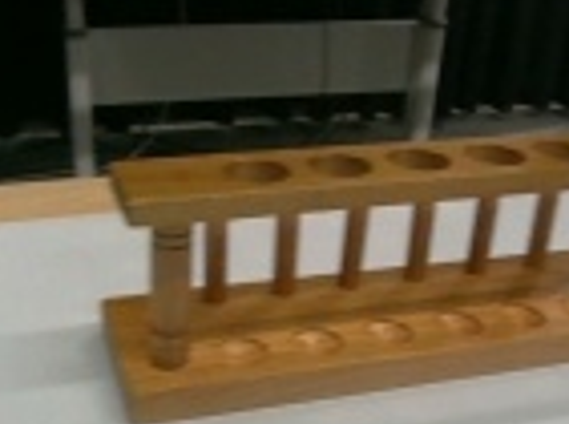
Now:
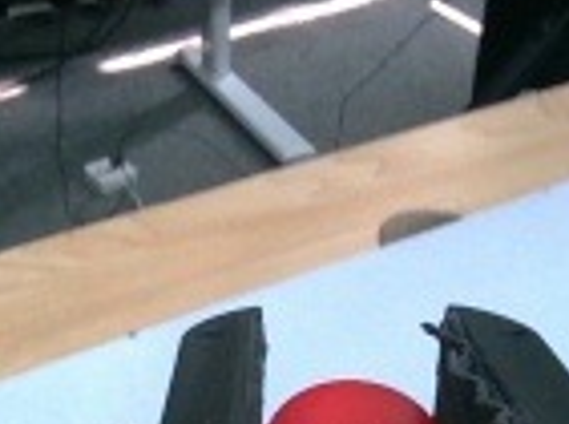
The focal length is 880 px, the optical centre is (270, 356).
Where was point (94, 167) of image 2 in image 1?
hidden
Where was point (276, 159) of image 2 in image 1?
hidden
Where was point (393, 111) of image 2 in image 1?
hidden
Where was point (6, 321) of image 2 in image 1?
hidden
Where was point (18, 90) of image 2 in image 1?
hidden
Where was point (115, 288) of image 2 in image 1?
hidden
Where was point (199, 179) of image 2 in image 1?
hidden
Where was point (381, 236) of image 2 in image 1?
out of view
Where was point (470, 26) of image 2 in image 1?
out of view
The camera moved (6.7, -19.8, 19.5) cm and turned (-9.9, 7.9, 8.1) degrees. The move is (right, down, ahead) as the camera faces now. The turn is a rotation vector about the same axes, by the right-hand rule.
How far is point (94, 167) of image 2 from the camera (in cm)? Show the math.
Match in image 1: hidden, so can't triangulate
Depth ~ 152.9 cm
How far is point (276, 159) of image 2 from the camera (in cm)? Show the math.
Match in image 1: hidden, so can't triangulate
Depth ~ 156.6 cm
